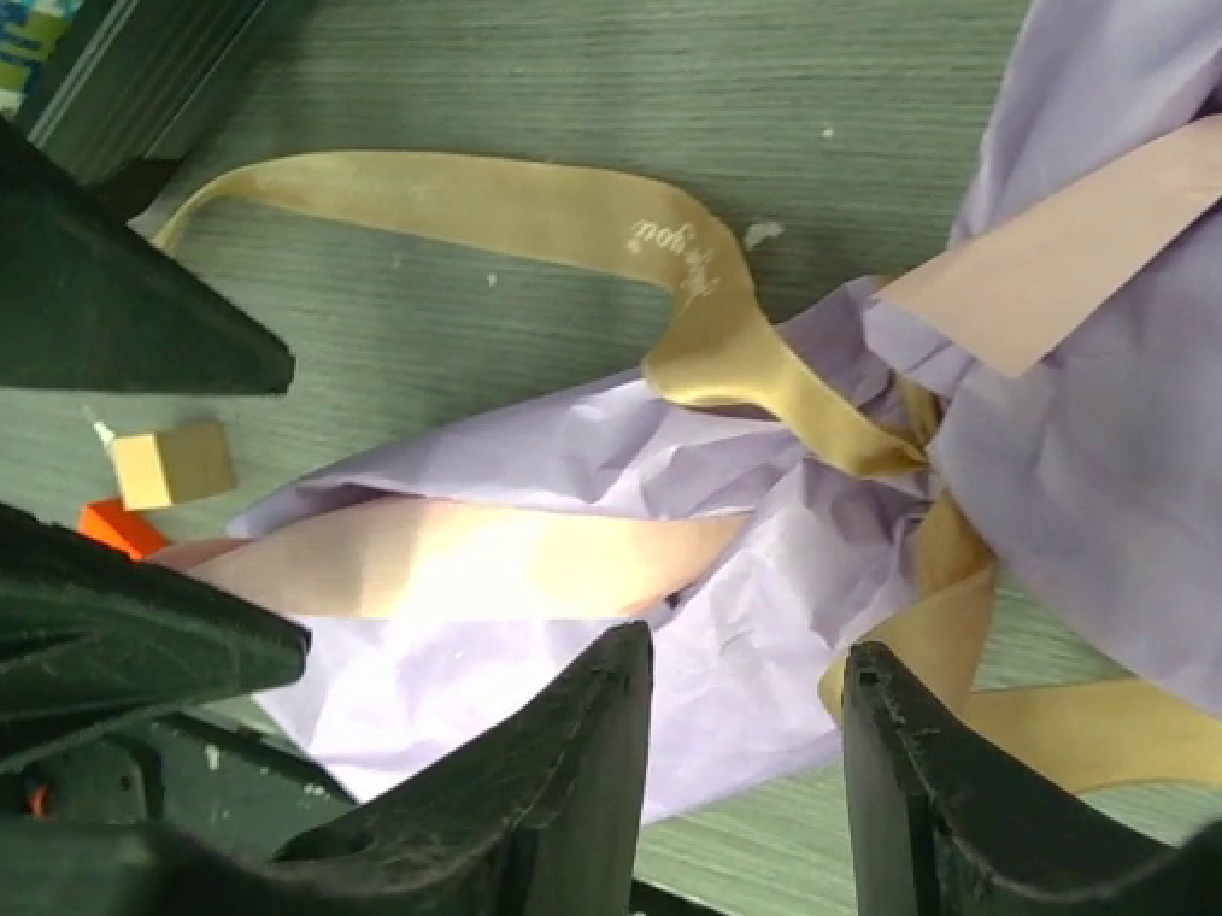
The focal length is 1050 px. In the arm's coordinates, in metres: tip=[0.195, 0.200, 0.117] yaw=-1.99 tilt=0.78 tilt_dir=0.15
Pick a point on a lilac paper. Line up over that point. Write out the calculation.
Lilac paper: at (413, 683)
Where the gripper would land: (874, 578)
Gap right in the image ≈ -0.121 m
Gap up in the image ≈ -0.044 m
Image right, in the arm's axes = (cos(yaw), sin(yaw)) = (cos(-1.99), sin(-1.99)) = (-0.407, -0.913)
Image up, in the arm's axes = (-sin(yaw), cos(yaw)) = (0.913, -0.407)
Move = gap right · image right + gap up · image up = -0.121 · (-0.407, -0.913) + (-0.044) · (0.913, -0.407) = (0.009, 0.128) m
New position = tip + move = (0.195, 0.200) + (0.009, 0.128) = (0.204, 0.328) m
Length of the move = √(0.009² + 0.128²) = 0.128 m
Already lined up (within 0.02 m)? 0.128 ≥ 0.02, so no
